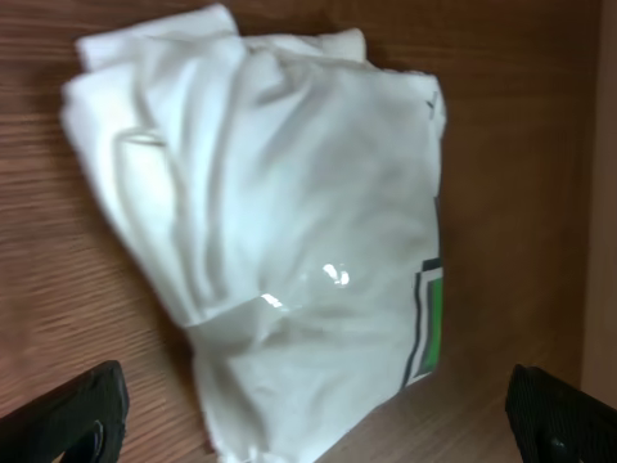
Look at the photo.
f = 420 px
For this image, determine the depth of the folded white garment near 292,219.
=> 0.158 meters
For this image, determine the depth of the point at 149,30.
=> 0.138 meters
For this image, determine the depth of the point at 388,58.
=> 0.222 meters
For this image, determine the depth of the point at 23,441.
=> 0.064 meters
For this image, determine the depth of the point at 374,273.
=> 0.188 meters
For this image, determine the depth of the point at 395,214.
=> 0.196 meters
